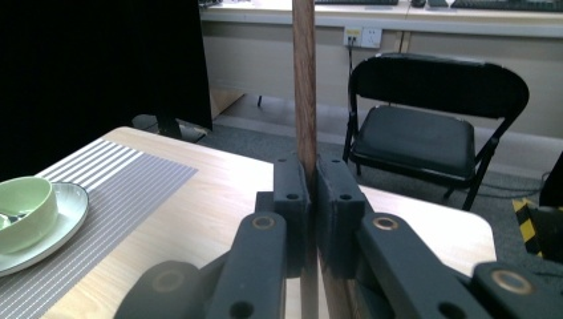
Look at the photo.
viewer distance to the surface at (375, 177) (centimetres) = 150.2
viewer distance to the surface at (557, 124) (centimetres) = 125.6
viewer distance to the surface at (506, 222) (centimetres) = 123.3
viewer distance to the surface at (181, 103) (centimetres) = 165.6
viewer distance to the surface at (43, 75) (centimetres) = 124.2
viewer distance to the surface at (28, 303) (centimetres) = 36.0
